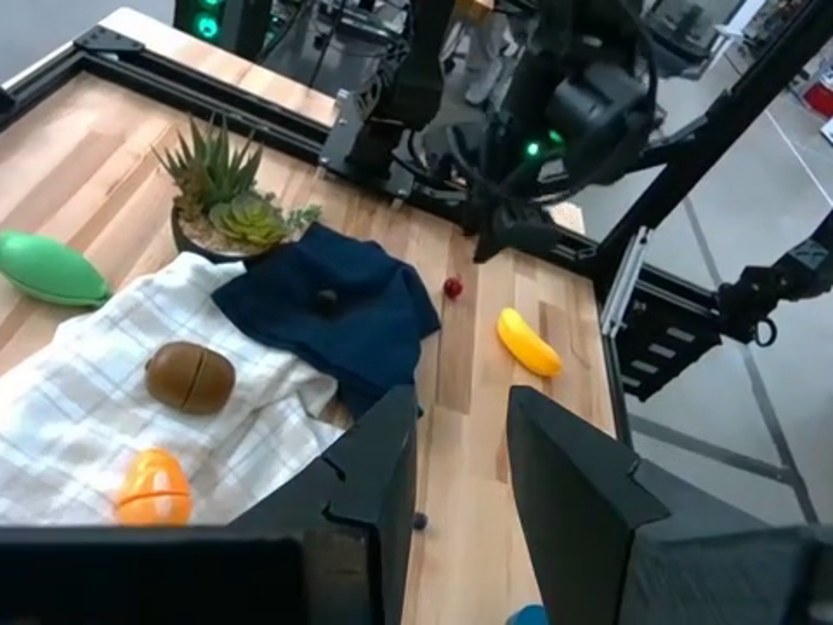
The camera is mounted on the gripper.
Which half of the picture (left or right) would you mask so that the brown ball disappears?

Left.

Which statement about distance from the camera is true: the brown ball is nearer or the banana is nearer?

The brown ball is nearer.

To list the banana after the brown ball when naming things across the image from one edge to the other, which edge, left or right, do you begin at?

Left.

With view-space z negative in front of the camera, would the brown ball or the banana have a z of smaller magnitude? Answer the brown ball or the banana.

The brown ball.

